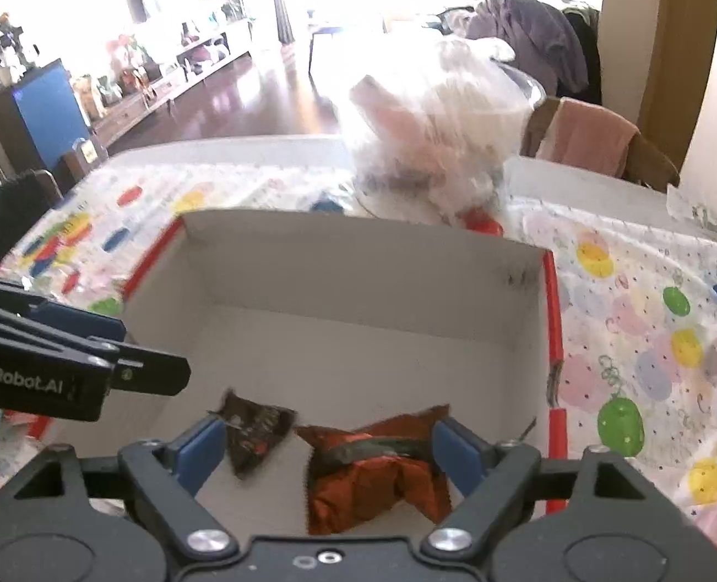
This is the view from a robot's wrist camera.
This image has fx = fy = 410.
**Question:** Tell me if the spot at pixel (x=281, y=5) is nearer to the camera than 800 cm.
**Answer:** Yes.

**Question:** What is the distance between the camera and the spot at pixel (x=638, y=190)? [centimeters] Number only.
**Answer:** 50

**Question:** Check whether the spot at pixel (x=260, y=78) lies at a greater depth than the spot at pixel (x=271, y=56).
**Answer:** No.

**Question:** Distance of the spot at pixel (x=305, y=197) relative to the spot at pixel (x=281, y=5)? [centimeters] Number only.
**Answer:** 465

**Question:** Guess how far the spot at pixel (x=305, y=197) is from the lens. [centimeters] Number only.
**Answer:** 49

